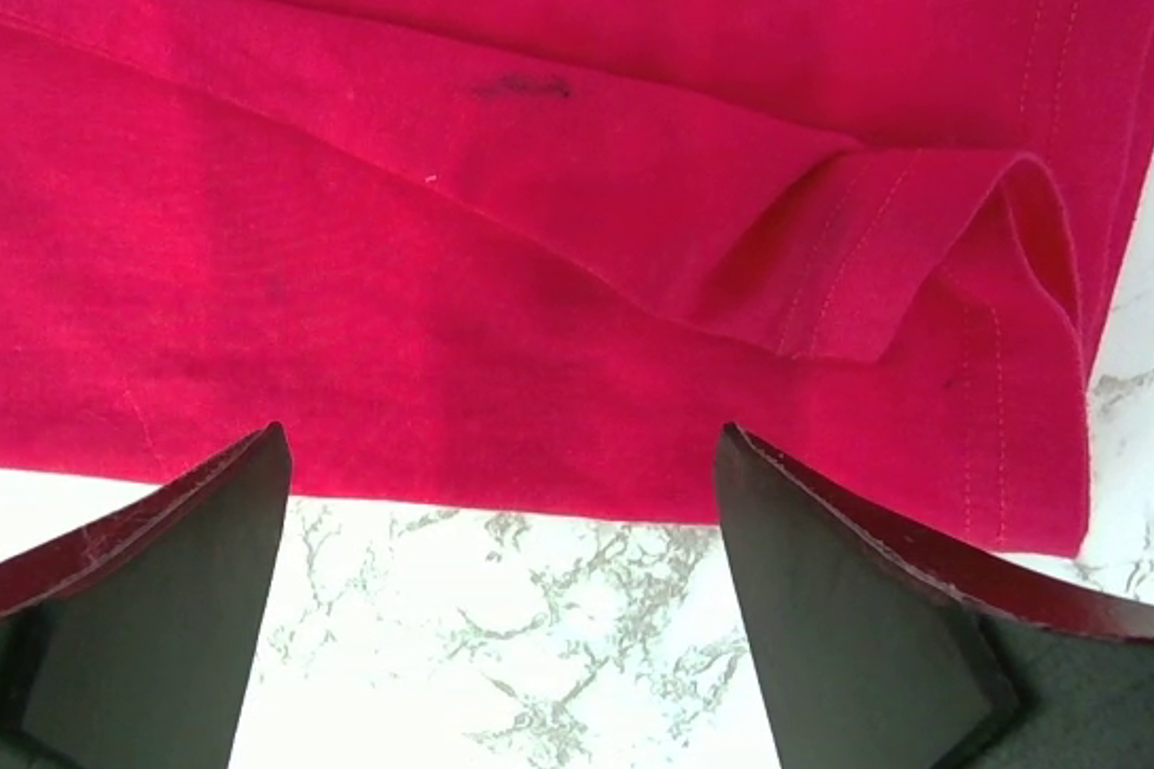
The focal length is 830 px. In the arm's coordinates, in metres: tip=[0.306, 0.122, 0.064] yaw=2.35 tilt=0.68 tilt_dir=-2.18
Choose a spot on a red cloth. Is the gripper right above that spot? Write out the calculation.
Red cloth: at (500, 159)
Where the gripper would land: (529, 385)
Offset right in the image ≈ -0.007 m
Offset up in the image ≈ 0.052 m
Image right, in the arm's axes = (cos(yaw), sin(yaw)) = (cos(2.35), sin(2.35)) = (-0.703, 0.711)
Image up, in the arm's axes = (-sin(yaw), cos(yaw)) = (-0.711, -0.703)
Move = offset right * image right + offset up * image up = -0.007 * (-0.703, 0.711) + 0.052 * (-0.711, -0.703) = (-0.032, -0.042) m
Goal = tip + move = (0.306, 0.122) + (-0.032, -0.042) = (0.274, 0.080) m
Length of the move = sqrt((-0.032)^2 + (-0.042)^2) = 0.053 m
Lined up (within 0.02 m)? 0.053 >= 0.02, so no
